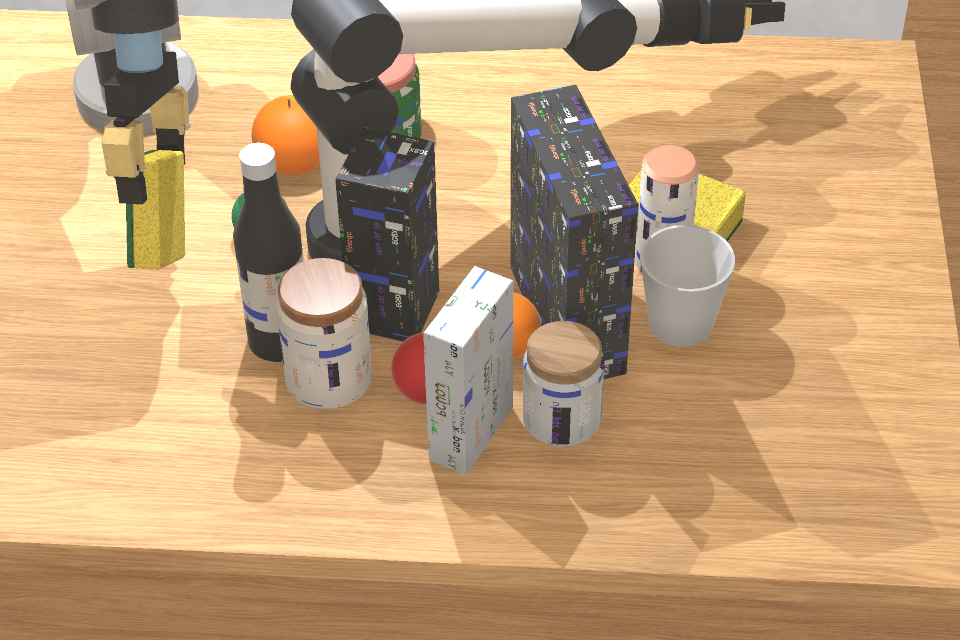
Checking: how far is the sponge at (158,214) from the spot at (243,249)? around 0.11m
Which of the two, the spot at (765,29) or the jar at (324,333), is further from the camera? the spot at (765,29)
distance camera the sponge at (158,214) around 1.74m
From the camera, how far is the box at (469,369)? around 1.59m
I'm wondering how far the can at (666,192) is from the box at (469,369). around 0.29m
